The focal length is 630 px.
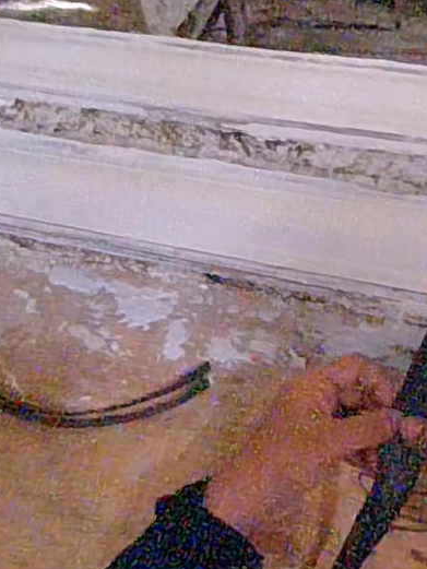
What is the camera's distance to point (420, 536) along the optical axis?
40.8 cm

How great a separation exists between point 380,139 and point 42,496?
43.3 cm

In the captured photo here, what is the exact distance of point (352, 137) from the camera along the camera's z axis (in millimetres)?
620

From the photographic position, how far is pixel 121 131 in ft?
2.33

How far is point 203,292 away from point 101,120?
0.26 meters

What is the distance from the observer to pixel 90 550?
0.44 metres

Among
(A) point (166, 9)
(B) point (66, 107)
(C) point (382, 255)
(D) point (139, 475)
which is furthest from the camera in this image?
(A) point (166, 9)

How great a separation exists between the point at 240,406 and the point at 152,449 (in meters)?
0.07

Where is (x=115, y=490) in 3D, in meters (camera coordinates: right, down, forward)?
(-0.068, 0.143, 0.461)

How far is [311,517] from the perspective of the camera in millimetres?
435

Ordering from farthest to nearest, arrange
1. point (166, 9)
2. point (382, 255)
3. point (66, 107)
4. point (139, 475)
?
point (166, 9) → point (66, 107) → point (382, 255) → point (139, 475)

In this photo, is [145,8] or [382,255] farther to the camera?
[145,8]

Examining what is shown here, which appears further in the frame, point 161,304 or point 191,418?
point 161,304

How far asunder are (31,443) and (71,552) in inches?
3.48

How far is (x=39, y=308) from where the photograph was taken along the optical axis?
57.9cm

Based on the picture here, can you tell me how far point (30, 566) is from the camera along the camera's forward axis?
44.1 centimetres

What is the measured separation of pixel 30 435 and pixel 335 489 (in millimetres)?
230

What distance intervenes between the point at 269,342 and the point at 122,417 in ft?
0.43

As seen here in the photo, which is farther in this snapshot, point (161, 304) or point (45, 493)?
point (161, 304)

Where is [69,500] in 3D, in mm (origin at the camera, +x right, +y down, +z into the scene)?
(-99, 150, 463)

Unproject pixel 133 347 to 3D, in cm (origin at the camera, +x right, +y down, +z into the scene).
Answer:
(-6.6, 5.2, 54.0)

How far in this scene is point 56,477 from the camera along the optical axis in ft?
1.56

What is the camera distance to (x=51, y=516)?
459 mm
